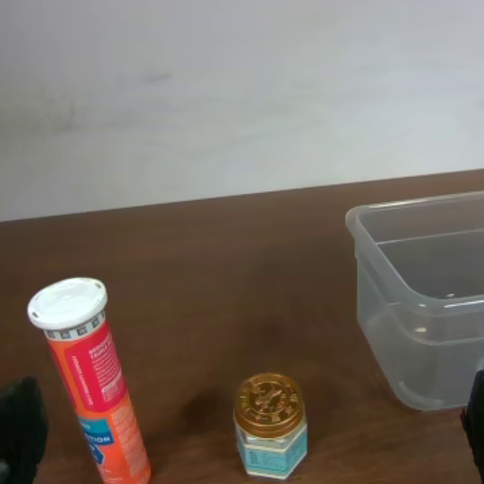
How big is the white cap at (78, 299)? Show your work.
Physical size: about 3.4 cm
Edge pixels: (29, 316), (105, 291)
Size in the image = sqrt((105 - 29)^2 + (316 - 291)^2) = 80 px
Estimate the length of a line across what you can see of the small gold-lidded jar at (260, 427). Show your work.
Physical size: about 3.9 cm
Edge pixels: (236, 431), (305, 422)
Size in the image = sqrt((305 - 236)^2 + (431 - 422)^2) = 70 px
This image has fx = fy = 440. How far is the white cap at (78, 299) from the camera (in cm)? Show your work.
Depth = focal length * physical size / size in the image = 440 * 3.4 / 80 = 18.7 cm
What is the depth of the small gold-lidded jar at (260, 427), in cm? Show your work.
Depth = focal length * physical size / size in the image = 440 * 3.9 / 70 = 24.5 cm
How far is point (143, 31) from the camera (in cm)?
51.8
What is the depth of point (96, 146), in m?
0.575
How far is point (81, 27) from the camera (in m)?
0.508
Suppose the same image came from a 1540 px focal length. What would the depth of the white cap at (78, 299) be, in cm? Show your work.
Depth = focal length * physical size / size in the image = 1540 * 3.4 / 80 = 65.5 cm
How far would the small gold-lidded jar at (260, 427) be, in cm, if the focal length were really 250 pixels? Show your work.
Depth = focal length * physical size / size in the image = 250 * 3.9 / 70 = 13.9 cm
